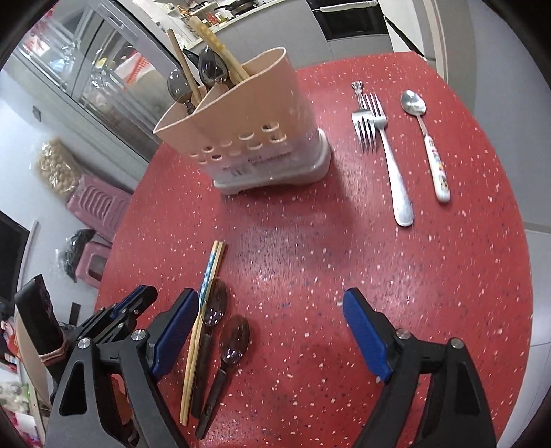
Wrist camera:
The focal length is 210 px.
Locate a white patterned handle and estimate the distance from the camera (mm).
column 428, row 141, 159 millimeters
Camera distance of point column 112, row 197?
~1158 millimeters
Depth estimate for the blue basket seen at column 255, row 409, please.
Can't see any blue basket
